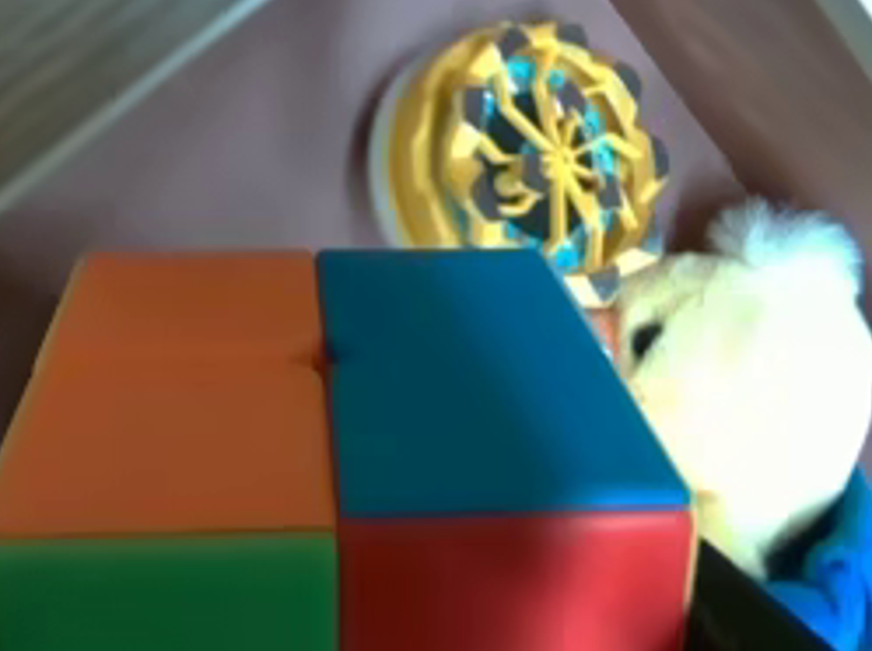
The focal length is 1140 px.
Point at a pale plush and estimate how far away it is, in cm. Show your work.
Pixel: (740, 330)
Endpoints: (710, 252), (830, 497)
Size in pixels = sqrt((830 - 710)**2 + (497 - 252)**2) = 273 px
Real size ~ 4.5 cm
Distance from the camera = focal length * real size / size in pixels = 1140 * 4.5 / 273 = 18.8 cm
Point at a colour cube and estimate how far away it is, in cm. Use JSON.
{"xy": [334, 540], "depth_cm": 7.6}
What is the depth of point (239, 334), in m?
0.102
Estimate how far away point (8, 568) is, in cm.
7.4
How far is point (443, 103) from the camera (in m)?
0.191
